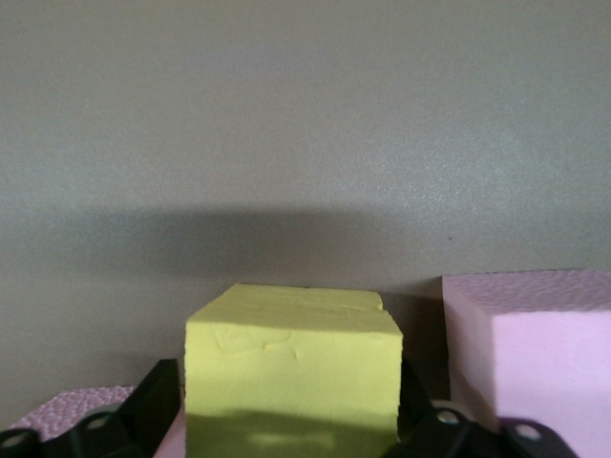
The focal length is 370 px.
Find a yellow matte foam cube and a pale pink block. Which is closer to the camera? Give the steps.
Yellow matte foam cube: pixel (293, 367), depth ≈ 10.2 cm
Pale pink block: pixel (62, 412), depth ≈ 15.9 cm
Depths: 10.2 < 15.9
Answer: yellow matte foam cube
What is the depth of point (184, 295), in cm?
16.8
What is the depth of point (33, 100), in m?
0.172
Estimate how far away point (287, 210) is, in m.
0.162
